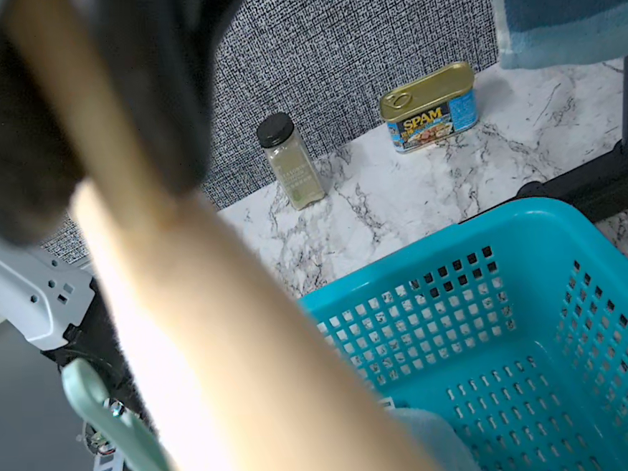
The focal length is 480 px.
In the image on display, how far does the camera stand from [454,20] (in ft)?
2.18

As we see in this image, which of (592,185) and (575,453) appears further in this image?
(592,185)

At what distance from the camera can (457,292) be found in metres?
0.36

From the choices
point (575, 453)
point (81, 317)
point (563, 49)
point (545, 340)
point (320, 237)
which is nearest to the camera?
point (563, 49)

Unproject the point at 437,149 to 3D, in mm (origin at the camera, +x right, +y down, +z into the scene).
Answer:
(137, -90, 582)

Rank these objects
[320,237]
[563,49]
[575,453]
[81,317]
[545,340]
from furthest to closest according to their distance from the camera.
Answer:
1. [320,237]
2. [81,317]
3. [545,340]
4. [575,453]
5. [563,49]

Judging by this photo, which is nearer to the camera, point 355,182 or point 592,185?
point 592,185

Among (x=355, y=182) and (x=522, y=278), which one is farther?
(x=355, y=182)

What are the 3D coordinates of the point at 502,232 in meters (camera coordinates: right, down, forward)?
(0.124, 0.000, 0.342)

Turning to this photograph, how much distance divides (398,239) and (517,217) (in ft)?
0.62

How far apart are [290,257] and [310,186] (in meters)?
0.08

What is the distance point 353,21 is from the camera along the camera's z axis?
0.64 meters

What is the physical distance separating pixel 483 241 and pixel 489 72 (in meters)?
0.35

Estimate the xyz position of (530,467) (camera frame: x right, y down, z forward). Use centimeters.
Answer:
(14.4, 14.7, 33.2)

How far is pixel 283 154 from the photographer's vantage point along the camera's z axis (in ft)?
1.82

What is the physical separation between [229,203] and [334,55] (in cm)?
25.3

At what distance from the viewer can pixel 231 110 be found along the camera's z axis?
67.4 centimetres

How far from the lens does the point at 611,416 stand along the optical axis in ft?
1.04

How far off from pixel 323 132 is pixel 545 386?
0.46 meters

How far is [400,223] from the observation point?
1.745 feet

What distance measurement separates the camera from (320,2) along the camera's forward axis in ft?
2.03

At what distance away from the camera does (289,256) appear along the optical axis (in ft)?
1.88

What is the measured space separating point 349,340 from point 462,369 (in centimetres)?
9.6
